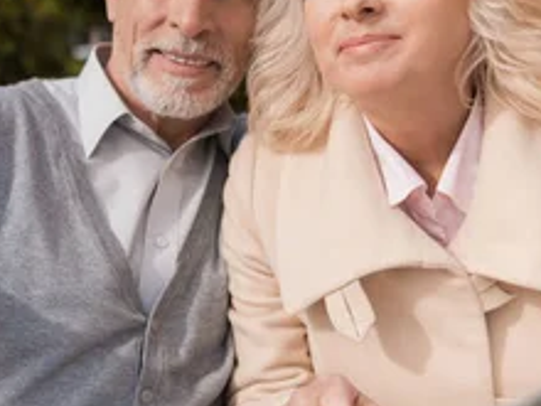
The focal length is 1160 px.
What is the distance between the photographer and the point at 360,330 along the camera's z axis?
1.64 m

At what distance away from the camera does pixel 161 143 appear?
195 centimetres

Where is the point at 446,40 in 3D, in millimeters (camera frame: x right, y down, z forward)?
(246, -230, 1682)

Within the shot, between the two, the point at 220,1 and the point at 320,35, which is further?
the point at 220,1

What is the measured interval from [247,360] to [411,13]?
0.57 metres

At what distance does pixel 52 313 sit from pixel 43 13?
12.4 metres

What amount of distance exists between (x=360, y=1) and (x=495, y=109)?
11.3 inches

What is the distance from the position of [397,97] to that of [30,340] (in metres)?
0.67

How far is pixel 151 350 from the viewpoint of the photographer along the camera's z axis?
1779 mm

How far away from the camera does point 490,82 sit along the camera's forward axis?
5.85 feet

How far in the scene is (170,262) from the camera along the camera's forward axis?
6.17 ft

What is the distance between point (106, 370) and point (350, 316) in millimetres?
405

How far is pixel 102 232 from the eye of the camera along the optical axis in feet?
5.98

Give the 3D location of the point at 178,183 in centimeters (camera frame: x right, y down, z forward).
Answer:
(-15, -3, 194)

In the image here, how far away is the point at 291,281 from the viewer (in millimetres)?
1694

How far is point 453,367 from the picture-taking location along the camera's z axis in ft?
5.40

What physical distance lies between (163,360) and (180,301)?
0.10 metres

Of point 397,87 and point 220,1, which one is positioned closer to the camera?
point 397,87

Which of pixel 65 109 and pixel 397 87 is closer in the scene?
pixel 397 87

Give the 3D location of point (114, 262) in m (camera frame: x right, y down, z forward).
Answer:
(-0.25, 0.09, 1.81)

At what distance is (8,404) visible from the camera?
69.9 inches
